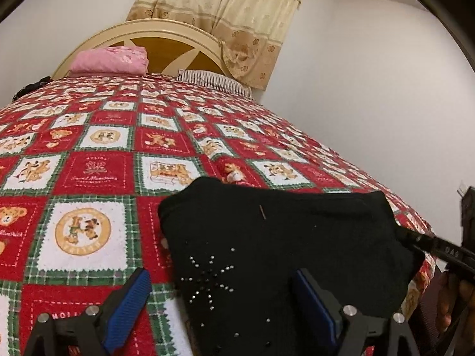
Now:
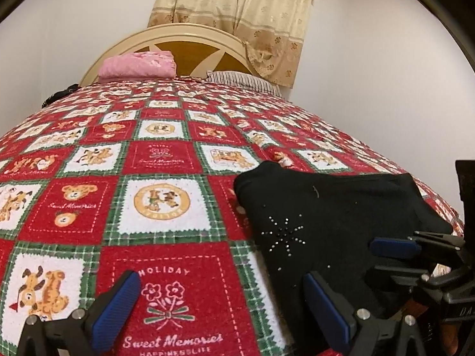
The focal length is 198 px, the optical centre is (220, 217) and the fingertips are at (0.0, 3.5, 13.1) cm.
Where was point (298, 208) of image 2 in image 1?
[231, 240]
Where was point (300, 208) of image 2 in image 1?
[234, 239]
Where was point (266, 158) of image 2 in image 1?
[213, 171]
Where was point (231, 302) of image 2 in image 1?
out of view
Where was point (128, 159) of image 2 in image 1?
[61, 176]
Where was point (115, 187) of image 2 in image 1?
[41, 212]
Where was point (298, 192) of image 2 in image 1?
[235, 218]
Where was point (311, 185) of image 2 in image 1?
[257, 206]
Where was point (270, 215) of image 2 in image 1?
[191, 255]
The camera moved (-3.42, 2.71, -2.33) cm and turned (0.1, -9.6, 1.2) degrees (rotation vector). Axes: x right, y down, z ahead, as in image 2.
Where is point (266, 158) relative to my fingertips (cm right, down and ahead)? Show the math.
In image 1: (213, 171)
Lens distortion: too large to triangulate
Estimated depth ≈ 27.2 cm
Right of the camera ≈ 6.7 cm
Down from the camera ≈ -8.6 cm
From the fingertips = (right, down, depth) - fingertips = (6.7, -8.6, 27.2) - (0.0, 3.5, 13.1) = (6.7, -12.1, 14.1) cm
Between the fingers? no
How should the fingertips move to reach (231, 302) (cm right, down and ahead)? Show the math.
In image 1: out of view, so can't triangulate
Estimated depth ≈ 11.1 cm
Right of the camera ≈ 0.7 cm
Down from the camera ≈ 5.1 cm
From the fingertips = (right, down, depth) - fingertips = (0.7, 5.1, 11.1) - (0.0, 3.5, 13.1) = (0.7, 1.6, -2.0) cm
Between the fingers? maybe
